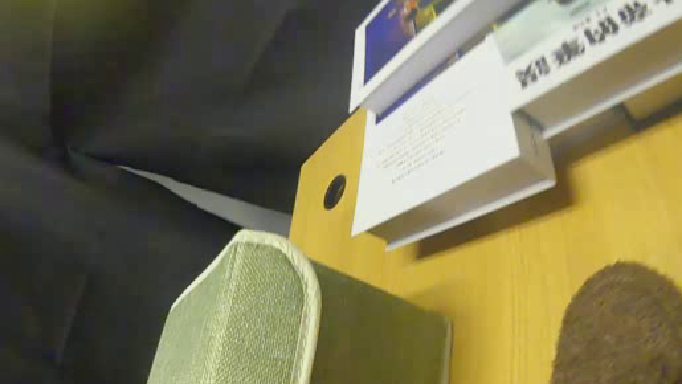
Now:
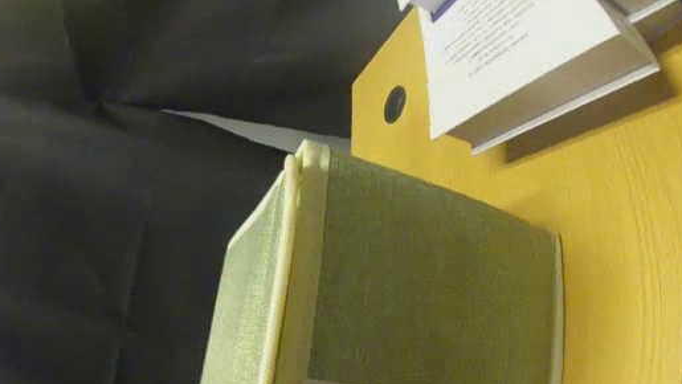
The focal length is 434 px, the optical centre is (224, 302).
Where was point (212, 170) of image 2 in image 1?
[158, 232]
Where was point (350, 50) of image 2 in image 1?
[302, 135]
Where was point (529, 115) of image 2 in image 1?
[439, 220]
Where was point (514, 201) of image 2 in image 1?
[415, 293]
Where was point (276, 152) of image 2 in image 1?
[221, 222]
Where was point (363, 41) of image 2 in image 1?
[316, 127]
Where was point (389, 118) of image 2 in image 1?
[328, 204]
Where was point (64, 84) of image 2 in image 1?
[35, 126]
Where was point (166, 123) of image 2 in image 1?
[122, 178]
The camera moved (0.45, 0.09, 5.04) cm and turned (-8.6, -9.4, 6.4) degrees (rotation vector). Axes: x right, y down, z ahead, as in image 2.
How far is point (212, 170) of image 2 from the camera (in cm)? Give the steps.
Match in image 1: (158, 232)
Lens distortion: too large to triangulate
Estimated depth ≈ 98.9 cm
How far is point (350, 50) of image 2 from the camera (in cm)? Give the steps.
Match in image 1: (302, 135)
Lens distortion: too large to triangulate
Estimated depth ≈ 58.8 cm
